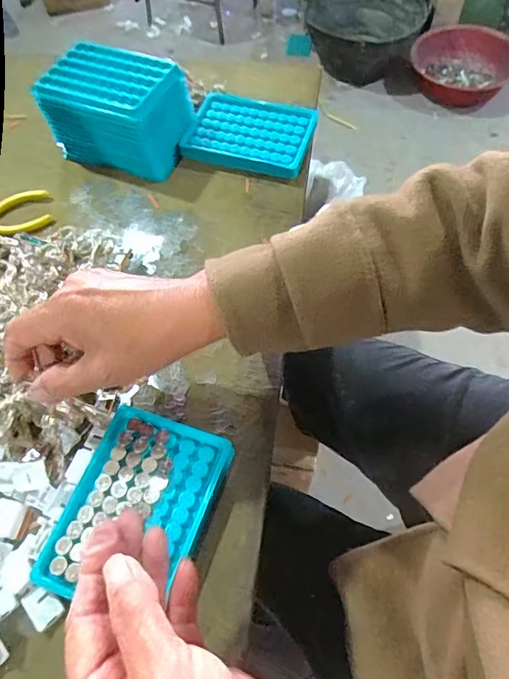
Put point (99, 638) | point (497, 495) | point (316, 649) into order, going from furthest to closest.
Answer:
point (316, 649) > point (497, 495) > point (99, 638)

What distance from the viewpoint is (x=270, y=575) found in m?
0.47

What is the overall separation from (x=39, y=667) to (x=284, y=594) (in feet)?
0.77

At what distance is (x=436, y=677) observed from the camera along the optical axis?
0.34 m

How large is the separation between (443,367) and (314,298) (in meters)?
0.25

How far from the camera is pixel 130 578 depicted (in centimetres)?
21.8

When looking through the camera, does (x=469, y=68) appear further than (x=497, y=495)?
Yes

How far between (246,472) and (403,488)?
20.9 centimetres

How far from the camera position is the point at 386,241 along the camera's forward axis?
0.30m

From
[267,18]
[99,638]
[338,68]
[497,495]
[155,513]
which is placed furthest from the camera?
[267,18]

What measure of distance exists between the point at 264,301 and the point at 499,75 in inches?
74.66

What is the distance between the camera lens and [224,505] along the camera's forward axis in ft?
1.13

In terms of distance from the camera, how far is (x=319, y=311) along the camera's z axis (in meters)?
0.30

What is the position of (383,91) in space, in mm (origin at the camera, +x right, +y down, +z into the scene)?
(451, -867, 1679)

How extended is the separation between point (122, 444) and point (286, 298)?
168 millimetres

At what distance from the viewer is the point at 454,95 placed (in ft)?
5.21

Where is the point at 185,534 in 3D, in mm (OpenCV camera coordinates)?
(-47, 134, 328)

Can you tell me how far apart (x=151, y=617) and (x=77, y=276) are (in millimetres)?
194

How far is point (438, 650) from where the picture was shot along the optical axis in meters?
0.34

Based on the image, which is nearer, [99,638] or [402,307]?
[99,638]

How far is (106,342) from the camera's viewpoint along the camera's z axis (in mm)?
285

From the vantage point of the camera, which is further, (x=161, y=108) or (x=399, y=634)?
(x=161, y=108)

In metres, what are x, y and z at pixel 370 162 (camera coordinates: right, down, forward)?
(0.369, -0.562, 1.525)
